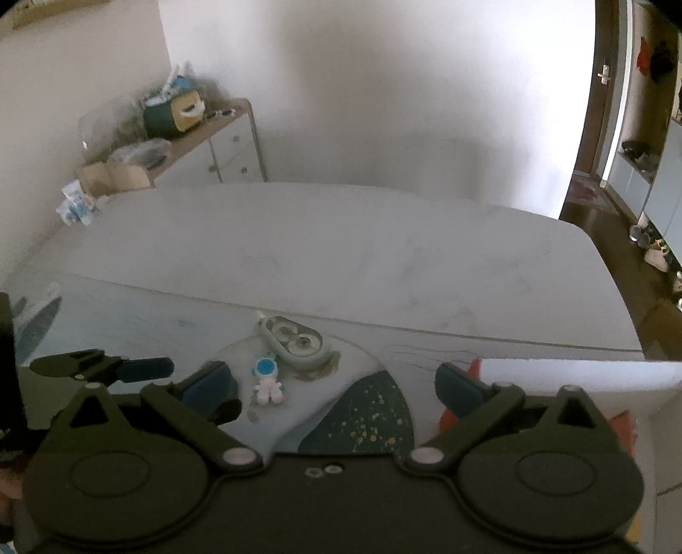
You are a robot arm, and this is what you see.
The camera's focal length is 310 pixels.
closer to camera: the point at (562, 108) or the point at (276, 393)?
The closer one is the point at (276, 393).

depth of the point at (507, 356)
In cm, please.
About 27.0 cm.

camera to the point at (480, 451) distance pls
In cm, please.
5.8 cm.

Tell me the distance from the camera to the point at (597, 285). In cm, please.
Somewhere near 32.2 cm.

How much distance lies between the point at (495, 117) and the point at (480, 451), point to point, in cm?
Roughly 106.8 cm in a straight line.

